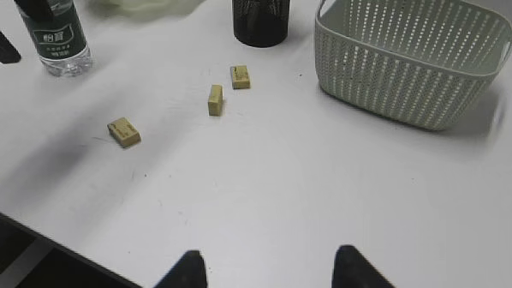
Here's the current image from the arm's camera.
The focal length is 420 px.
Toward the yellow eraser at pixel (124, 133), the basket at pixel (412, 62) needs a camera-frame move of 298mm to the left, 67mm down and 30mm forward.
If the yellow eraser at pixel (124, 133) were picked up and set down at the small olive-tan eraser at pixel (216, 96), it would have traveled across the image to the right.
